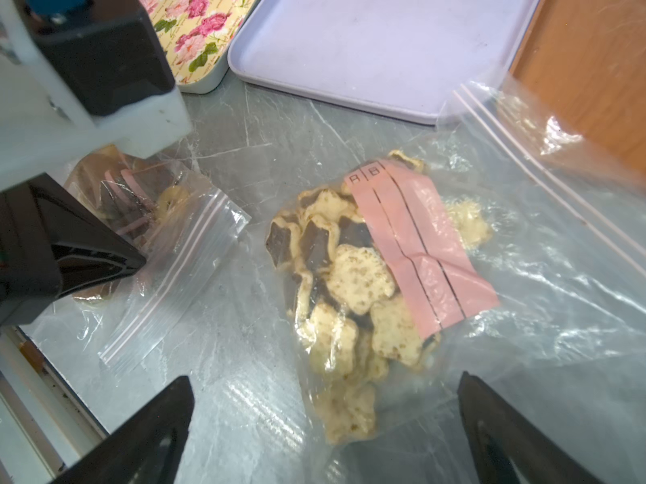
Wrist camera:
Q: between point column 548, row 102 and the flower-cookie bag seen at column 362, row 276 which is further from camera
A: Point column 548, row 102.
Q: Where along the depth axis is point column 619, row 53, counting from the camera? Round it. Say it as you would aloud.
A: Fifteen centimetres.
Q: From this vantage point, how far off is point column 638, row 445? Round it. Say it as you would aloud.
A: Ten centimetres.
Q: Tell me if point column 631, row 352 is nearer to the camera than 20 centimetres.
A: Yes.
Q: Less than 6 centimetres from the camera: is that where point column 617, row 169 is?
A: No.
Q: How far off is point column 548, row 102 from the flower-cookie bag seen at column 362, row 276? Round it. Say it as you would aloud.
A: Fifteen centimetres.
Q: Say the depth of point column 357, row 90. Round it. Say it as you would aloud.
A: Twenty centimetres.
